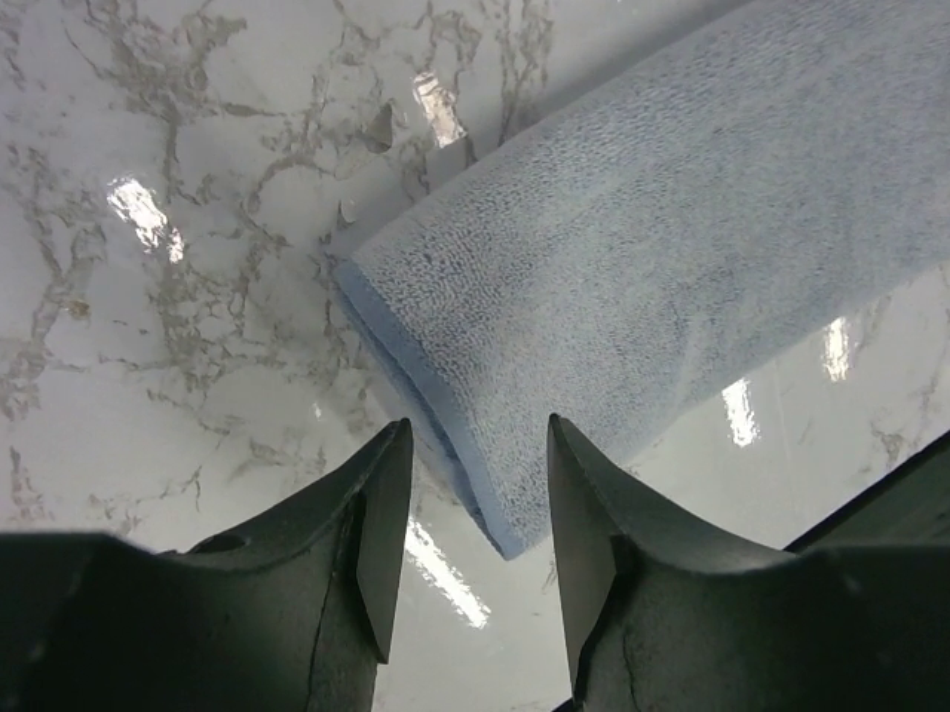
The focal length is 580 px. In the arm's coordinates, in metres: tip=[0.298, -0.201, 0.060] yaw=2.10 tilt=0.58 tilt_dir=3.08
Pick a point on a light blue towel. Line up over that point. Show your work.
Light blue towel: at (750, 184)
Where the gripper would land: (451, 394)
Offset right in the picture ≈ 0.109 m
Offset up in the picture ≈ 0.053 m
Picture right, in the arm's axes = (cos(yaw), sin(yaw)) = (cos(2.10), sin(2.10)) = (-0.505, 0.863)
Picture up, in the arm's axes = (-sin(yaw), cos(yaw)) = (-0.863, -0.505)
Move = offset right * picture right + offset up * picture up = 0.109 * (-0.505, 0.863) + 0.053 * (-0.863, -0.505) = (-0.101, 0.067) m
Goal = tip + move = (0.298, -0.201) + (-0.101, 0.067) = (0.197, -0.134) m
Distance to move = sqrt((-0.101)^2 + 0.067^2) = 0.121 m
Lined up before moving (within 0.02 m)? 0.121 >= 0.02, so no
